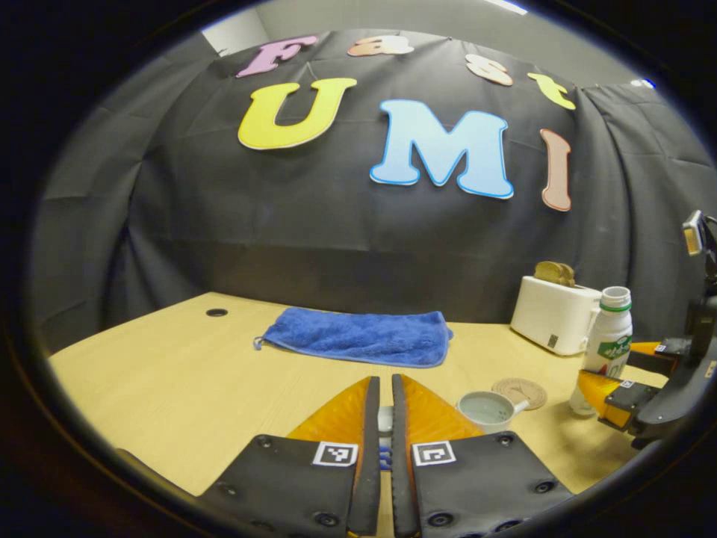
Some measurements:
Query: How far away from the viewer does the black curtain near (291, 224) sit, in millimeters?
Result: 618 millimeters
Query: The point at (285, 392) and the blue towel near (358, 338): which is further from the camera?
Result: the blue towel near (358, 338)
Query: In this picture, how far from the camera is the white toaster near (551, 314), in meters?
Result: 0.405 meters
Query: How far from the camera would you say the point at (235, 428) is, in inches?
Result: 7.3 inches
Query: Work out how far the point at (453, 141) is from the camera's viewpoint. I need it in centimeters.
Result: 54.2 centimeters
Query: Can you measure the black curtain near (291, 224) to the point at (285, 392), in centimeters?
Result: 48.0 centimeters
